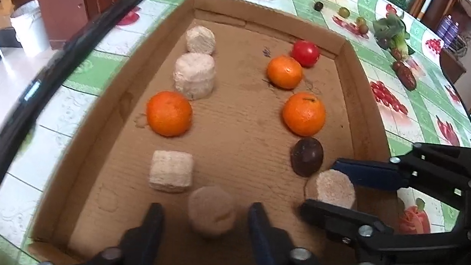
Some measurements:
Prompt: Please work out how wide the round tan crumbly puck at (211, 208) is.
Response: about 2.3 centimetres

Prompt: camera to the round tan crumbly puck at (211, 208) distance pls
Response: about 10.9 centimetres

